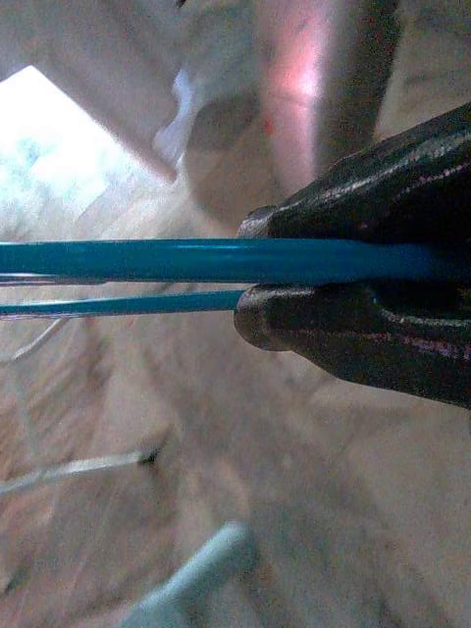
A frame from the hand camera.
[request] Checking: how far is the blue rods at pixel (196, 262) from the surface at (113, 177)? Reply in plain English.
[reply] In the real scene, the blue rods at pixel (196, 262) and the surface at (113, 177) are separated by 127.2 cm, point to point.
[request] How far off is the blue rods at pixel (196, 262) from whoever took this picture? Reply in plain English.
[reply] The blue rods at pixel (196, 262) has a depth from the camera of 6.3 cm.
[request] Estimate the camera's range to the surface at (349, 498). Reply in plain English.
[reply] Looking through the camera, the surface at (349, 498) is about 71.2 cm away.
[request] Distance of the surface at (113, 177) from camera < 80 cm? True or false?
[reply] False.
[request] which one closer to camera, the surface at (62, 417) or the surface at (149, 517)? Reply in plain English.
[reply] Between the surface at (62, 417) and the surface at (149, 517), the one more in the foreground is the surface at (149, 517).
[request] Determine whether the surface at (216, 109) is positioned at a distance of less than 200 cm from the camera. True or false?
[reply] True.
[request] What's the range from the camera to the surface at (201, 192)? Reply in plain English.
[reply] The z-distance from the camera to the surface at (201, 192) is 102.8 cm.
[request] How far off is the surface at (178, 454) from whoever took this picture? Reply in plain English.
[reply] The surface at (178, 454) is at a depth of 89.4 cm.
